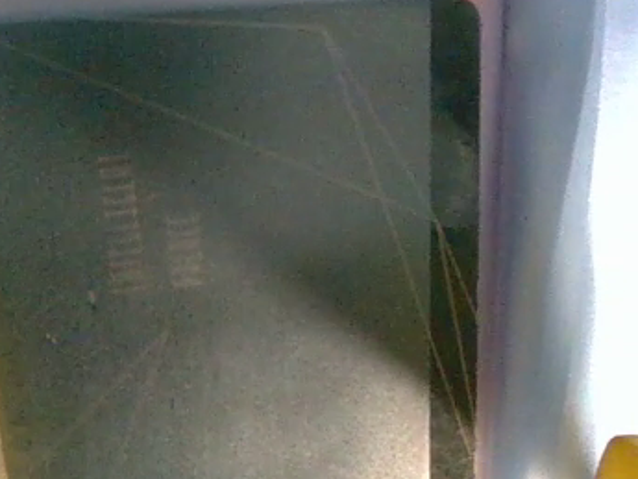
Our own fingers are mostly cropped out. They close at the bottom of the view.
Distance from the claw tips to the card at pixel (202, 320) is estimated at 25 millimeters.
